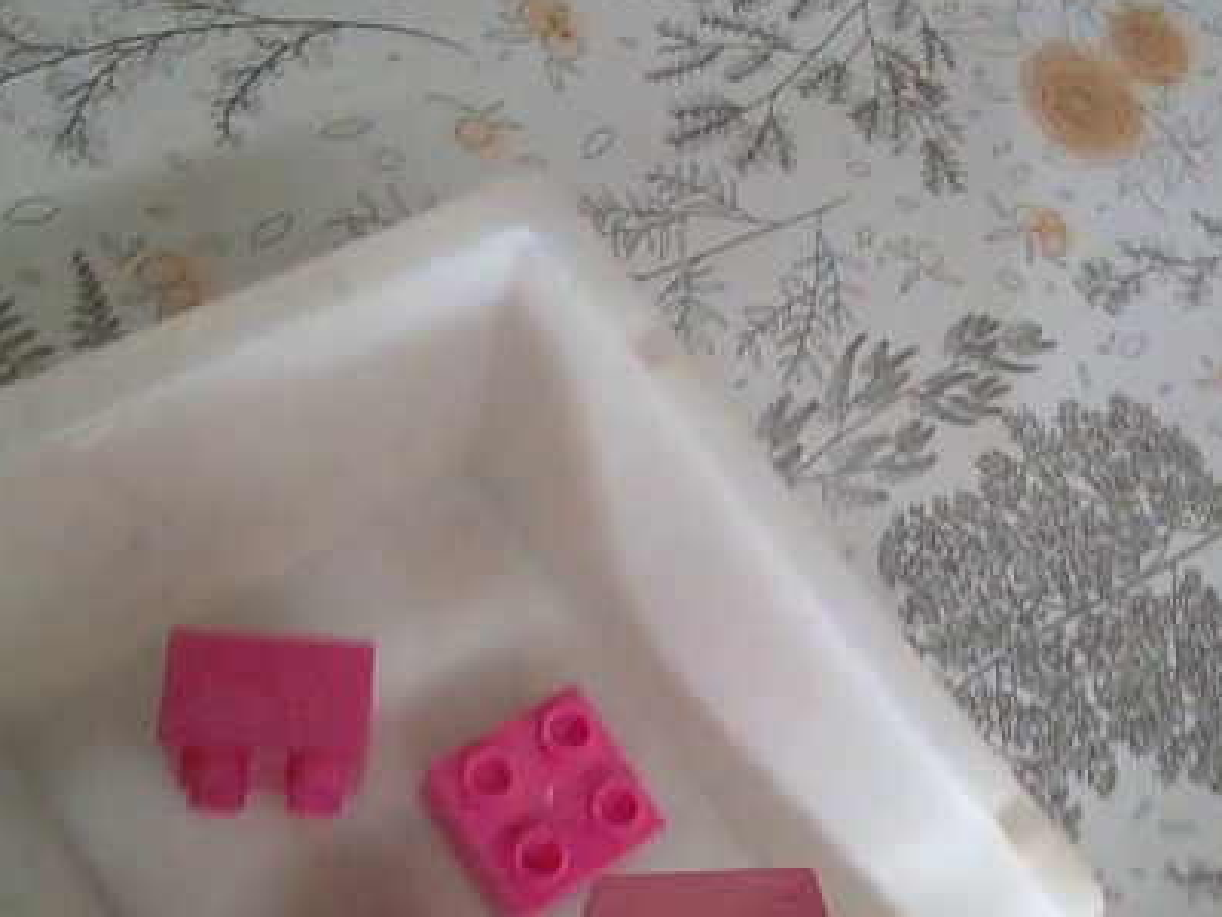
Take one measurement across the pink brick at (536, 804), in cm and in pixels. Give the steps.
Actual span ≈ 3.4 cm
Edges: (460, 854), (621, 749)
Apparent span = √((621 − 460)² + (854 − 749)²) = 192 px
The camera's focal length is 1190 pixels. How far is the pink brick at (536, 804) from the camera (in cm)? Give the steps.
Distance from the camera = focal length × actual span ÷ apparent span = 1190 × 3.4 ÷ 192 = 21.1 cm
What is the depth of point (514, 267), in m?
0.183
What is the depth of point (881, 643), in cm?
17.6
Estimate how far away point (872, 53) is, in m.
0.325
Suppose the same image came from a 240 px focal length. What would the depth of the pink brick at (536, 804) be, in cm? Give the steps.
Distance from the camera = focal length × actual span ÷ apparent span = 240 × 3.4 ÷ 192 = 4.2 cm
